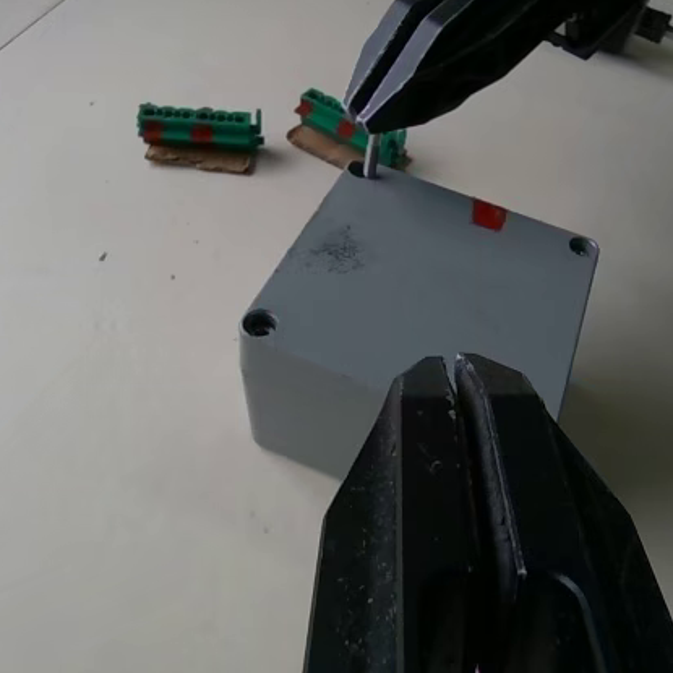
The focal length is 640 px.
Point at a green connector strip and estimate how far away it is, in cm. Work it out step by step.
Location: (205, 127)
Endpoints: (137, 125), (261, 130)
Apparent size = √((261 - 137)² + (130 - 125)²) = 124 px
Actual size ≈ 4.7 cm
Depth = focal length × actual size / apparent size = 640 × 4.7 / 124 = 24.3 cm
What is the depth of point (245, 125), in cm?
25.3
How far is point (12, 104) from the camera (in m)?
0.264
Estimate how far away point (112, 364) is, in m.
0.200
